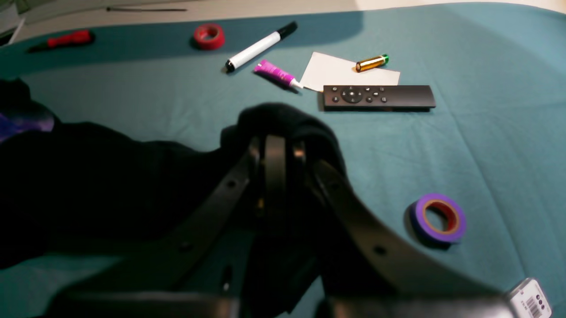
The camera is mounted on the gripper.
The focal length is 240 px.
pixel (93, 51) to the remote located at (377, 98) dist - 44 centimetres
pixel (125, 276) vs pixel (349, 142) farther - pixel (349, 142)
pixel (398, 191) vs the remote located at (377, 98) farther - the remote located at (377, 98)
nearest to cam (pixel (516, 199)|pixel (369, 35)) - pixel (516, 199)
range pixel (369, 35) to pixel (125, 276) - 45 centimetres
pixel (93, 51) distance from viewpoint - 38 centimetres
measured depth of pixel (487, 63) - 37 centimetres
